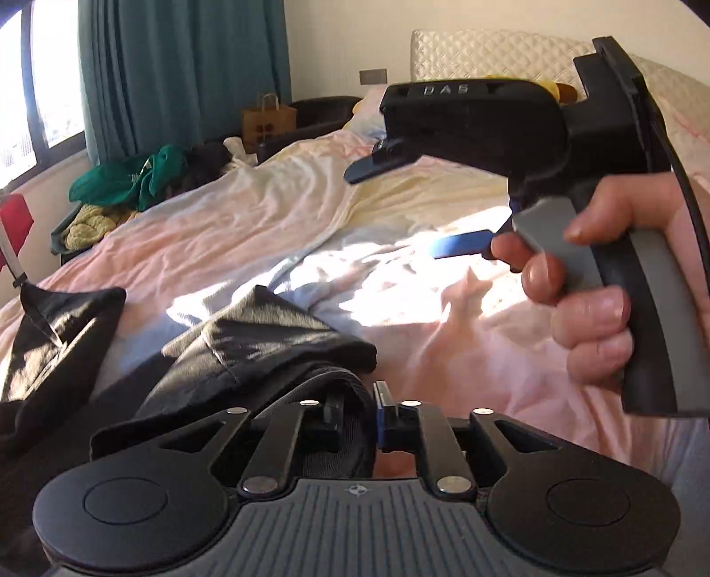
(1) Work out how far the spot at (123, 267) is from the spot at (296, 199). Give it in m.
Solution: My estimate is 0.331 m.
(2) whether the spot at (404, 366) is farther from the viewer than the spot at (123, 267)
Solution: no
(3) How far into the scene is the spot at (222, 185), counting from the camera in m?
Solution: About 0.627 m.
